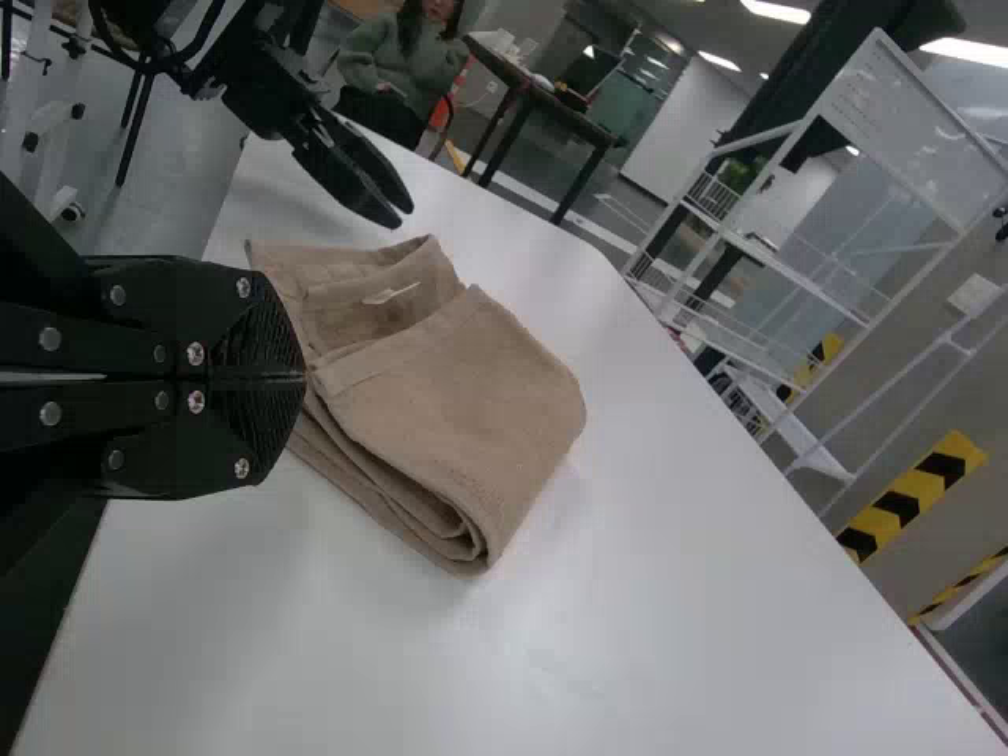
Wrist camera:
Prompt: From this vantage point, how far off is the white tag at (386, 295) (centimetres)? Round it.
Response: 38 centimetres

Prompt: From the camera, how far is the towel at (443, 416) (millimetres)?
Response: 344 millimetres

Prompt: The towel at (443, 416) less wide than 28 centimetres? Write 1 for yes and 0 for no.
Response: 1

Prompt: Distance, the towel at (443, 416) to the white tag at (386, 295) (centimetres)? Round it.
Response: 9 centimetres

